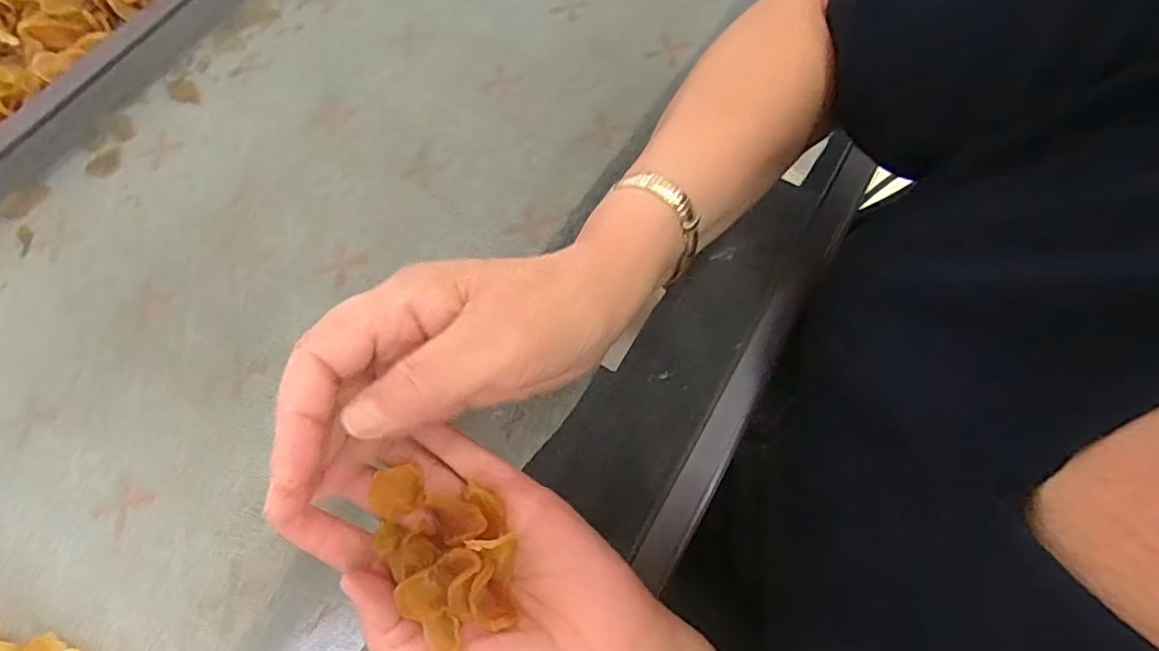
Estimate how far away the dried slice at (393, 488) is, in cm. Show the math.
Endpoints: (396, 464), (396, 521)
Physical span ≈ 2.4 cm
Span in pixels = 521 − 464 = 57 px
Focal length ≈ 610 px
Distance = focal length × physical span ÷ span in pixels = 610 × 2.4 ÷ 57 = 25.7 cm
